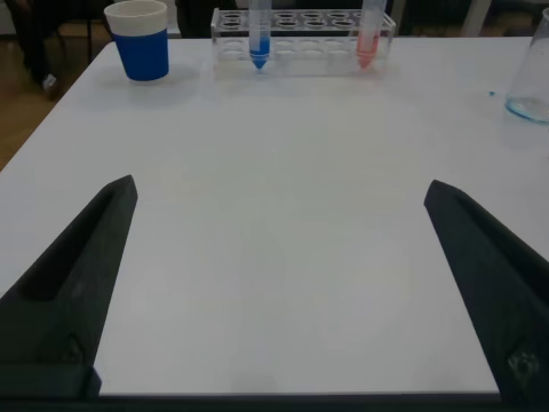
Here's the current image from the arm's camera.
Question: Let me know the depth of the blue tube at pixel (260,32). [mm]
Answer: ~474 mm

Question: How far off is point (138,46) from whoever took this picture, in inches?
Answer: ~17.7 in

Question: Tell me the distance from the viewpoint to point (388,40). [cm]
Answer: ~51.2 cm

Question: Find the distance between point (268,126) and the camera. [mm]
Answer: ~423 mm

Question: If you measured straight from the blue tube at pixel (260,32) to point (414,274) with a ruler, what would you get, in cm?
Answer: ~35.8 cm

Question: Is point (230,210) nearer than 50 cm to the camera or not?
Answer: yep

